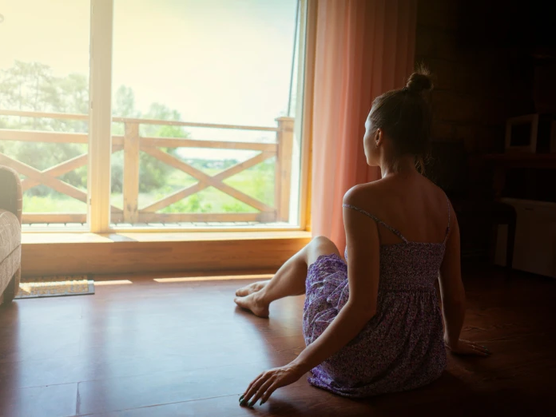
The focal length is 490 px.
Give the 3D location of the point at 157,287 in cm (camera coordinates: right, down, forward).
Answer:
(-60, 40, 245)

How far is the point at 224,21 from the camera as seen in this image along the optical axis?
3.14 m

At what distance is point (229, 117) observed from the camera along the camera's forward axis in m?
3.24

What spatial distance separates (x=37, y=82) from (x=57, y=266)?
104cm

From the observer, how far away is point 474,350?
172 centimetres

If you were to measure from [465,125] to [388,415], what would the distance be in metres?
2.74

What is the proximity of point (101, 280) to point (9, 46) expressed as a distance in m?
1.38

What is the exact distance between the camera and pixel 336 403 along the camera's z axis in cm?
135

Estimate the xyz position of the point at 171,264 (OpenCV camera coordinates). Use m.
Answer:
(-0.61, 0.32, 2.81)

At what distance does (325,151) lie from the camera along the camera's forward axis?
2991 mm

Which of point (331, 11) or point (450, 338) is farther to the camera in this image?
point (331, 11)

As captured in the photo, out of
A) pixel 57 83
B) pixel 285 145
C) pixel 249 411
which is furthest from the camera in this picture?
pixel 285 145

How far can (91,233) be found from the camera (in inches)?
112

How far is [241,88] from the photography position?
3.24 metres

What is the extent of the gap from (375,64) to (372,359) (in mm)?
2177

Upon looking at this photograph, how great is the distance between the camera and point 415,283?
1.35m

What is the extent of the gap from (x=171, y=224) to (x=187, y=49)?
111 cm

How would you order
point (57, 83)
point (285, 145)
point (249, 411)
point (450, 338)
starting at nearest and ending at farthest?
point (249, 411), point (450, 338), point (57, 83), point (285, 145)

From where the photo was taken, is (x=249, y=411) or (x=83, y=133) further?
(x=83, y=133)

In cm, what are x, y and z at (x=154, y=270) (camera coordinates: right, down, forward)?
(-70, 35, 278)

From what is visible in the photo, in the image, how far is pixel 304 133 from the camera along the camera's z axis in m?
3.34

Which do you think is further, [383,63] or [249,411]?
[383,63]

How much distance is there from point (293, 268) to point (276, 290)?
0.15 m
